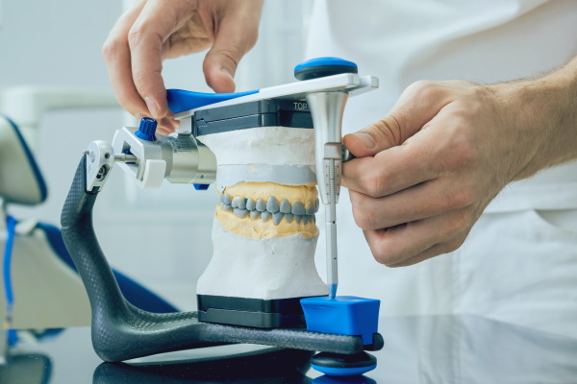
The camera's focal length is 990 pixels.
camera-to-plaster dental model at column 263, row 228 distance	530mm
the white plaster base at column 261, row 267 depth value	529mm
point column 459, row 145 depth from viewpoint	504mm
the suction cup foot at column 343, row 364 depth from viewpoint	482mm
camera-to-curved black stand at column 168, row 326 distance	549mm
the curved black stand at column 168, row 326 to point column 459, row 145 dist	188mm
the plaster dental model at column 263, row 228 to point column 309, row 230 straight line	26mm
